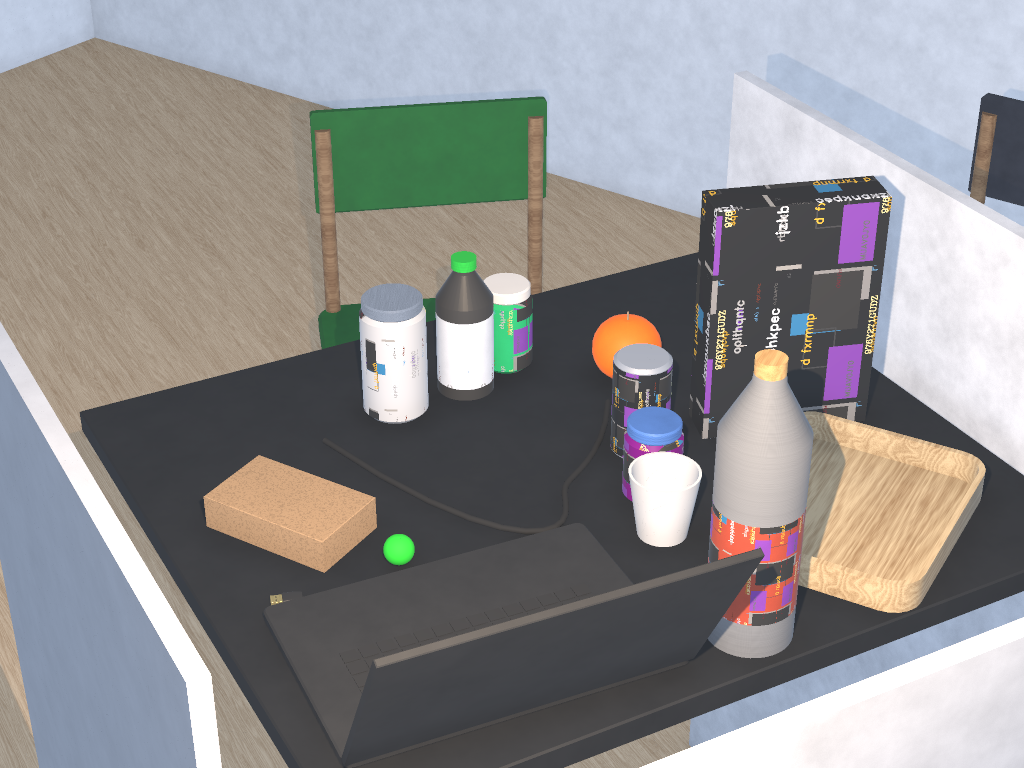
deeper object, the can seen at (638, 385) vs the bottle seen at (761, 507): the can
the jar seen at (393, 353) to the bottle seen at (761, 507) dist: 0.56 meters
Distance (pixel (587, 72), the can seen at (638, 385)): 2.87 meters
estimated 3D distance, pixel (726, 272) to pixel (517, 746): 0.60 meters
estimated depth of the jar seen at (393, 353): 2.02 meters
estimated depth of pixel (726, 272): 1.94 meters
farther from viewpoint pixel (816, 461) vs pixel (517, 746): pixel (816, 461)
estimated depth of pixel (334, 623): 1.74 meters
